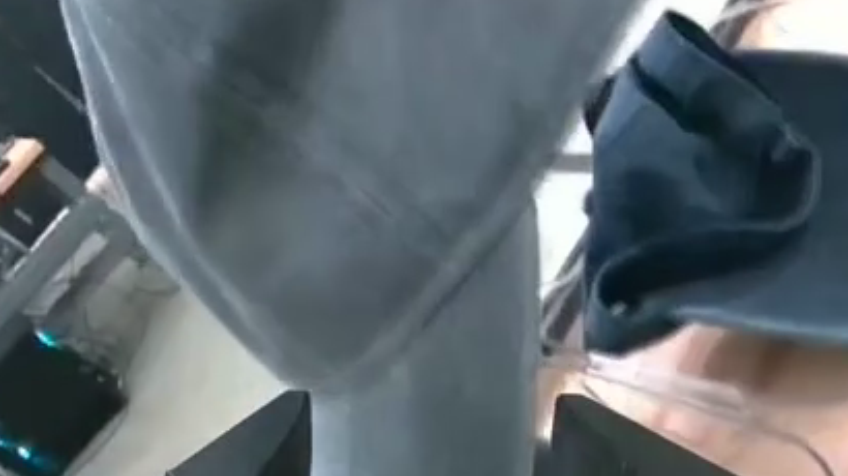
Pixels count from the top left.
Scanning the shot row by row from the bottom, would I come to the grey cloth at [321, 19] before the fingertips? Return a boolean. False.
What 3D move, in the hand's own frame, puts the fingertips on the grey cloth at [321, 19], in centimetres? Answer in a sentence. In the gripper's own frame, the offset from the fingertips to the grey cloth at [321, 19] is 2.1 centimetres left, 6.4 centimetres up and 3.2 centimetres forward.
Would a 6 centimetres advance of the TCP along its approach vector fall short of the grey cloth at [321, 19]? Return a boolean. false
